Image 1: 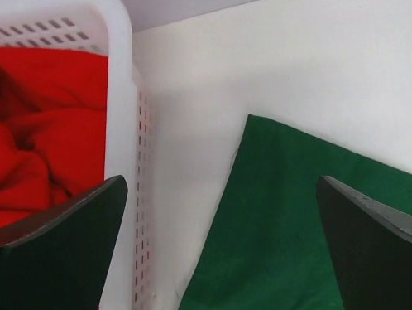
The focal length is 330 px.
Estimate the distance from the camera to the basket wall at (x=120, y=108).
7.0 inches
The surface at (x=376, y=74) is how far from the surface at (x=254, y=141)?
3.9 inches
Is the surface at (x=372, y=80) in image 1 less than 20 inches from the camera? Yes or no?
yes
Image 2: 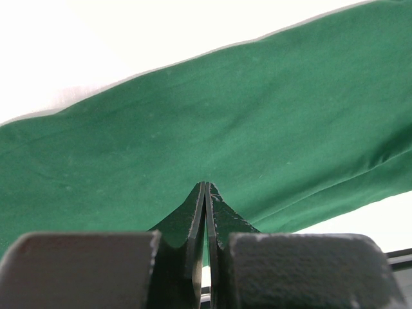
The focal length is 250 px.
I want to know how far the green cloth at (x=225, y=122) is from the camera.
7.5 inches
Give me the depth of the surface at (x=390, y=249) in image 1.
3.2 inches
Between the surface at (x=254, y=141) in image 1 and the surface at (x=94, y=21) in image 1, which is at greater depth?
the surface at (x=254, y=141) in image 1
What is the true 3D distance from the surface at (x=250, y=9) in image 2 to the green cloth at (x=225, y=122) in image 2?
3.0 inches
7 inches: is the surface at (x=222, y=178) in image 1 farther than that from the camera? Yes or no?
yes
